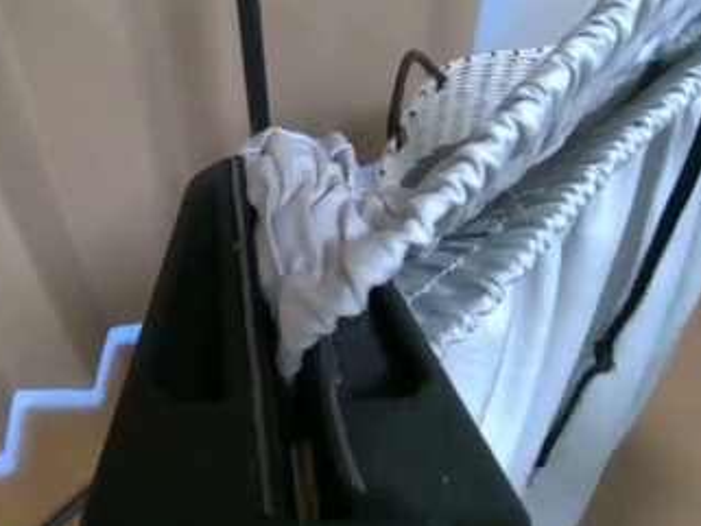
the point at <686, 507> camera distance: 42.9 in.
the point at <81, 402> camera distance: 45.2 in.
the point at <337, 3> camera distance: 43.8 in.
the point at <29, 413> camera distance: 44.1 in.
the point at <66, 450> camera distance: 43.5 in.
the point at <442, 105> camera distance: 40.9 in.
